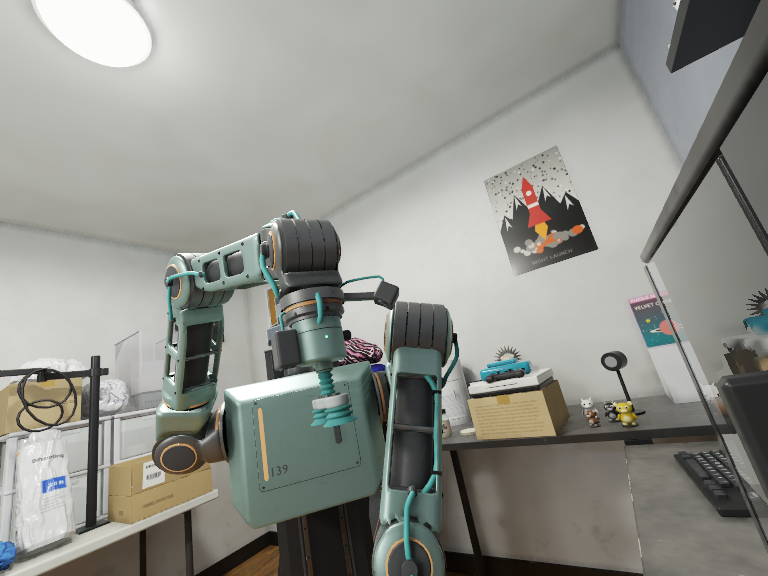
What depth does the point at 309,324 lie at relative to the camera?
327 millimetres

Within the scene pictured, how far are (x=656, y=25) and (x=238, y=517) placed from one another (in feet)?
11.972

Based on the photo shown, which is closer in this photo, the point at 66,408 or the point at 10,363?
the point at 66,408

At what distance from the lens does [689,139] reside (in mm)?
1261

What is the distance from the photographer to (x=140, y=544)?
1.885 meters

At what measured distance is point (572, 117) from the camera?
168.6 centimetres

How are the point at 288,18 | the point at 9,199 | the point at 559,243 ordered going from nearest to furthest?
1. the point at 288,18
2. the point at 559,243
3. the point at 9,199

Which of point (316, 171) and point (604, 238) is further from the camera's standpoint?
point (316, 171)

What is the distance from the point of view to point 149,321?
2391 millimetres

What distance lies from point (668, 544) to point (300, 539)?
28.81 inches

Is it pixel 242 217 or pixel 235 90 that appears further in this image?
pixel 242 217

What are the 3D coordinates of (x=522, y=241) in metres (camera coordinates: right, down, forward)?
(0.749, -0.252, 1.757)

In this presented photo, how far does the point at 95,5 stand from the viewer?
99.6 centimetres

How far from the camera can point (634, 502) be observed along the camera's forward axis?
666mm

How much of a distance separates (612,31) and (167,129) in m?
2.161

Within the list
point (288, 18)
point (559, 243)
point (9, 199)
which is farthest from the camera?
point (9, 199)

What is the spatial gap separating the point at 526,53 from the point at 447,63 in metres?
0.393

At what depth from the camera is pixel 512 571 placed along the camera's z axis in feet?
5.282

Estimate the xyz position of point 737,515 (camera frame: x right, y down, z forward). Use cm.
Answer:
(59.9, 38.6, 55.1)

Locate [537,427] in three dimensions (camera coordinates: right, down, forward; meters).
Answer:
(0.537, 0.488, 1.135)

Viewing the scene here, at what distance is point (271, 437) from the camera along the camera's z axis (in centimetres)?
66.1

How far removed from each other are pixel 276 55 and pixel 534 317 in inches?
66.24

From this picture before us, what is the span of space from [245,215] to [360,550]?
2.203 metres
